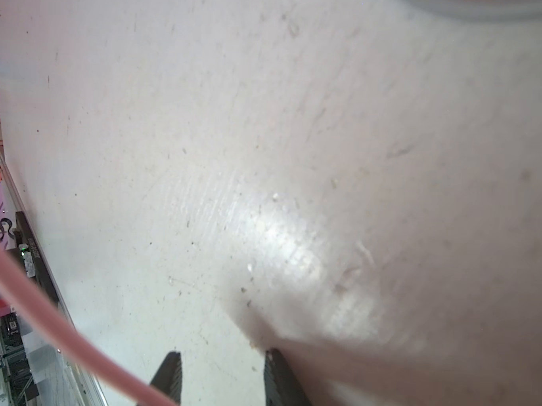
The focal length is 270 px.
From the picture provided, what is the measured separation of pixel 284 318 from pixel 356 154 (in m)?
0.055

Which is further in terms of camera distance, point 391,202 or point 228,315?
point 228,315

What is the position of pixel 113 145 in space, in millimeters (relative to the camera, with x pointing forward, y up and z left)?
(149, 33, 95)

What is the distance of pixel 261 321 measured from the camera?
98 mm

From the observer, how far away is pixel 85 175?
185 millimetres

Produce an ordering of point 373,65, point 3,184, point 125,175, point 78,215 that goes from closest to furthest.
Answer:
point 373,65
point 125,175
point 78,215
point 3,184

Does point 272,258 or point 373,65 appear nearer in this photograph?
point 373,65

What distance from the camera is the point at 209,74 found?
96 mm

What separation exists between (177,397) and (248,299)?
0.125 ft

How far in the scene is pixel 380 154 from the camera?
0.224ft

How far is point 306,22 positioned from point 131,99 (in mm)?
98

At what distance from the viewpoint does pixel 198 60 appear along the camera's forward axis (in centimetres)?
9.8

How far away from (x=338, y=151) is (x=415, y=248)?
1.09 inches

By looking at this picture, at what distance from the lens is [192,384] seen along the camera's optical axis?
0.131 metres

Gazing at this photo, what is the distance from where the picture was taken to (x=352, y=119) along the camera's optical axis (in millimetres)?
71

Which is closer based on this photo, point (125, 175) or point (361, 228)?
point (361, 228)

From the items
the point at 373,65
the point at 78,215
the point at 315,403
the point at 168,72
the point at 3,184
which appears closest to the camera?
the point at 373,65

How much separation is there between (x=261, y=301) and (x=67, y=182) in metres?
0.220

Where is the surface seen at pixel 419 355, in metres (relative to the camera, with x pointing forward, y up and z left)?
(0.070, -0.034, -0.034)

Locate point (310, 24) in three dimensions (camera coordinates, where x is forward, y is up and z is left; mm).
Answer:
(73, 43, -9)

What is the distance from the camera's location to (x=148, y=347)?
0.157 m

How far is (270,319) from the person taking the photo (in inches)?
3.74

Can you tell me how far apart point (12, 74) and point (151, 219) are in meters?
0.360
